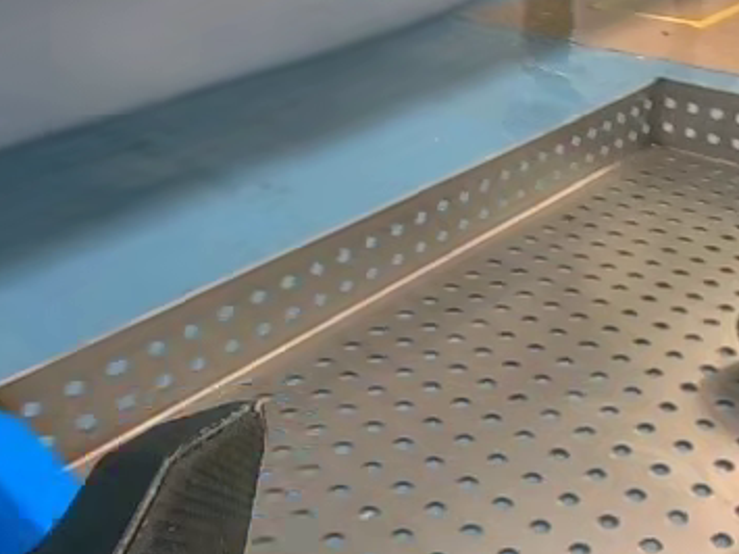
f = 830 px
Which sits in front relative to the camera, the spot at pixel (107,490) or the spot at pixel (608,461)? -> The spot at pixel (107,490)
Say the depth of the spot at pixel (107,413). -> 29.1 cm
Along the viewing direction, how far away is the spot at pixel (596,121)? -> 44.0 cm
